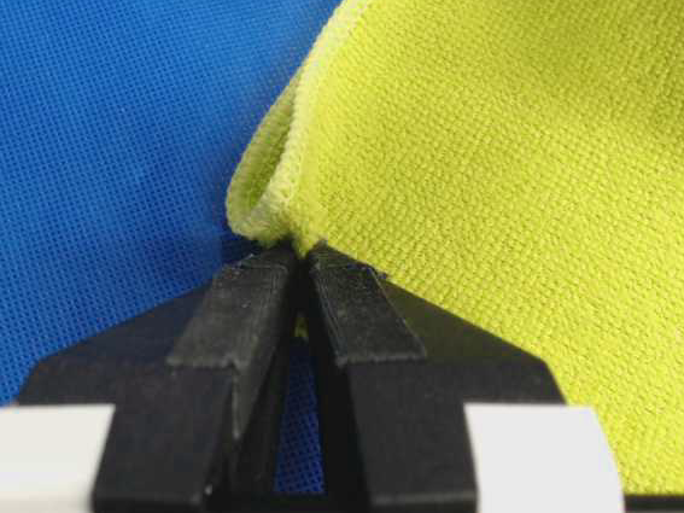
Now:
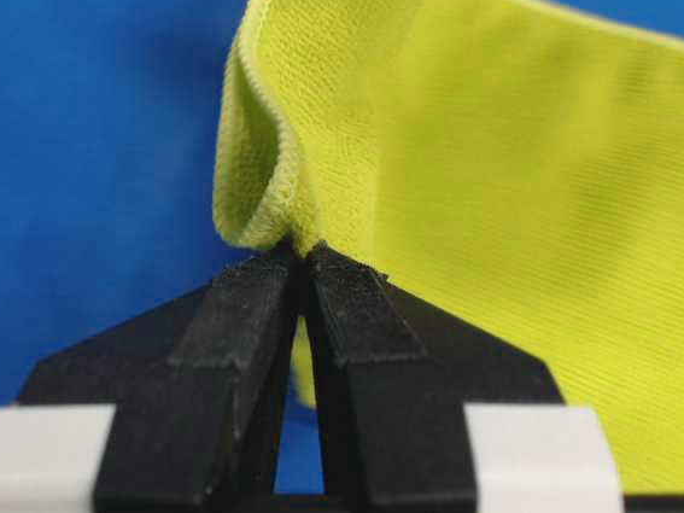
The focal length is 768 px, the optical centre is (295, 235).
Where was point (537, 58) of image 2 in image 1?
out of view
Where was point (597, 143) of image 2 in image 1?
out of view
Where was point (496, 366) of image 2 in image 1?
on the gripper
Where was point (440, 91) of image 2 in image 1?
out of view
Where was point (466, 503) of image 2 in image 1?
on the gripper
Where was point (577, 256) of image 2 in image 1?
out of view
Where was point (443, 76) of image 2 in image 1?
out of view
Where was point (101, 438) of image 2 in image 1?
on the gripper
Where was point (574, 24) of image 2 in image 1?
out of view
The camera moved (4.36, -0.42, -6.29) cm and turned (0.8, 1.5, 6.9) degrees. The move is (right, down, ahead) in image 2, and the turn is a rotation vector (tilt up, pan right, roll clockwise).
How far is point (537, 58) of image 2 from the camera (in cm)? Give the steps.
Match in image 1: out of view, so can't triangulate
Depth: about 22.9 cm
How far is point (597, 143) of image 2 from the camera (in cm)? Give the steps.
Match in image 1: out of view, so can't triangulate
Depth: about 22.1 cm
